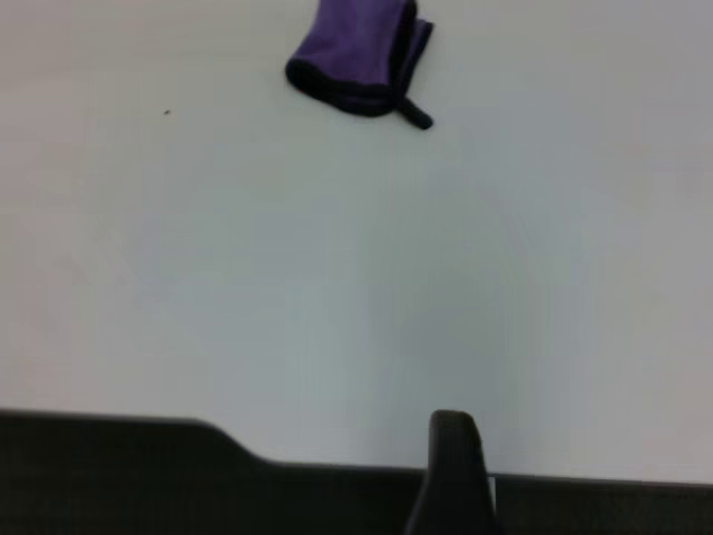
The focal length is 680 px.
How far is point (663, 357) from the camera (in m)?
0.486
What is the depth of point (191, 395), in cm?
46.9
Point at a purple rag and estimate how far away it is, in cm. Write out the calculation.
Position in the image: (354, 57)
Opposite edges: (286, 65), (417, 65)
Apparent size = 417 − 286 = 131 px
Physical size ≈ 11.0 cm
Distance = focal length × physical size ÷ apparent size = 680 × 11.0 ÷ 131 = 57.1 cm
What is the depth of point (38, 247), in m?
0.514
